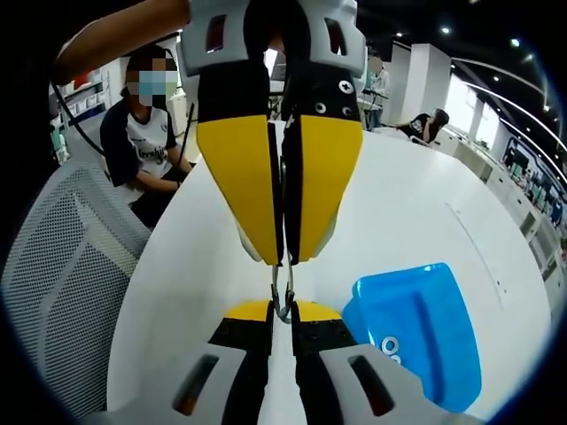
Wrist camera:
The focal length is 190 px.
> Find which of the spot at pixel column 400, row 250 and the spot at pixel column 244, row 60 lies farther from the camera.
The spot at pixel column 400, row 250 lies farther out.
> depth from camera for the spot at pixel column 173, row 315
Maybe 143 mm.
> How far away from the viewer does the spot at pixel column 416, row 104 sit?
2638 mm or so.
> I need the actual distance from the spot at pixel column 161, row 224 to the spot at pixel column 173, row 315, not the on-screen one.
Roughly 142 mm.
